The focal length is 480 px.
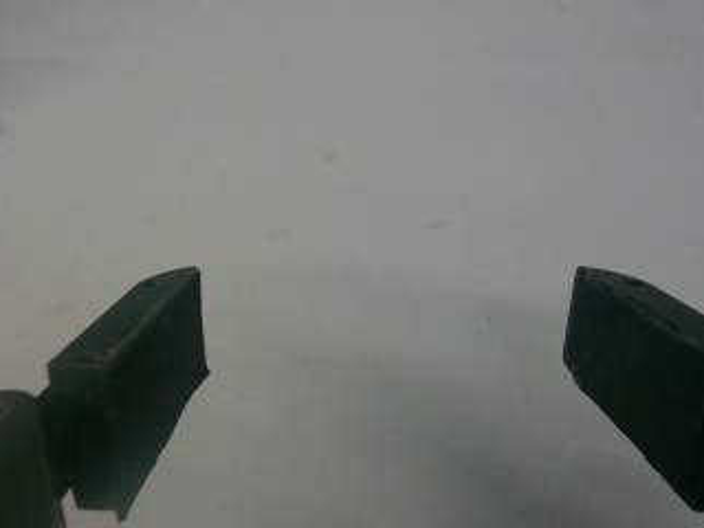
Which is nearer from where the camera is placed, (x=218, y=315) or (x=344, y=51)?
(x=218, y=315)

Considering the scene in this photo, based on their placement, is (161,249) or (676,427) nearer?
(676,427)

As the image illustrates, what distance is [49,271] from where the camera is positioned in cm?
19.5

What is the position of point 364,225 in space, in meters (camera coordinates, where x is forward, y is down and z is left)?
(0.177, -0.014, -0.004)

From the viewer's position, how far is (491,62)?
221 millimetres

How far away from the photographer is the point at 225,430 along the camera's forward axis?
0.141 meters

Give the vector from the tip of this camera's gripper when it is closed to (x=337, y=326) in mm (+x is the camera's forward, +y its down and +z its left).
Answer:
(42, 12, 11)

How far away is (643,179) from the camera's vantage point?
166mm

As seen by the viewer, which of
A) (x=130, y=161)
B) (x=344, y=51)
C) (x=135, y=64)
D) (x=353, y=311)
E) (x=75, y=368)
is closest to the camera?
(x=75, y=368)

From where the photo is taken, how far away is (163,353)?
7.9 centimetres

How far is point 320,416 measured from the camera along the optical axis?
5.43 inches

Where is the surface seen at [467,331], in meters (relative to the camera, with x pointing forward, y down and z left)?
(0.145, 0.020, -0.035)

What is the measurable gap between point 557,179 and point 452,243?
4.7cm

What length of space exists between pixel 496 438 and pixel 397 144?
0.123 m

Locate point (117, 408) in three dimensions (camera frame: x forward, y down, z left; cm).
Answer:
(6.6, 2.0, 3.3)

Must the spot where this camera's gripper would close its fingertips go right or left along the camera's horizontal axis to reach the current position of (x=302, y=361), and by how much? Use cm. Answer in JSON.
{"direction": "left", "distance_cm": 2.1}

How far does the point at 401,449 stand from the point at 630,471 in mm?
55

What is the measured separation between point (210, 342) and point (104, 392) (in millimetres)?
99

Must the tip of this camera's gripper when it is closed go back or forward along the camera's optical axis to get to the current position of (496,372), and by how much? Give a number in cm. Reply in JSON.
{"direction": "forward", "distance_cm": 2.4}

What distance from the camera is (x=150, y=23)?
0.322 meters

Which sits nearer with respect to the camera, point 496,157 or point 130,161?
point 496,157

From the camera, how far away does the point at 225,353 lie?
15.6 centimetres

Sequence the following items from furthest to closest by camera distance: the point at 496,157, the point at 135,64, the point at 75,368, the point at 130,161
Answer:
the point at 135,64
the point at 130,161
the point at 496,157
the point at 75,368

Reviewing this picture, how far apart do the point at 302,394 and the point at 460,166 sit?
105 millimetres

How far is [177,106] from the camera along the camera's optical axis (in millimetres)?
251

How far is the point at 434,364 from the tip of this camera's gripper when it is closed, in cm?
4.0

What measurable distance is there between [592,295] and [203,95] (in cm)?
22.6
